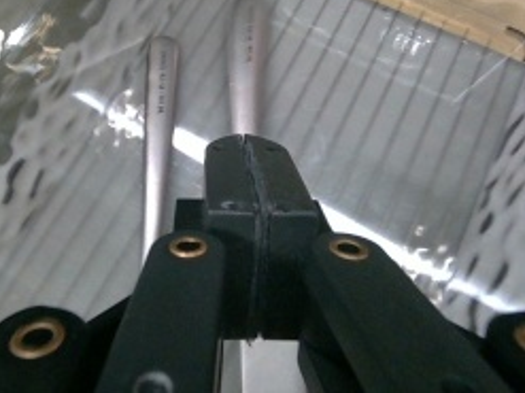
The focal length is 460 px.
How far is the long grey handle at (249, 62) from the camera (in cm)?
20.4
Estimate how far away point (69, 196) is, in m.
0.185
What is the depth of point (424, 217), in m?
0.178
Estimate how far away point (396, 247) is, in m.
0.174
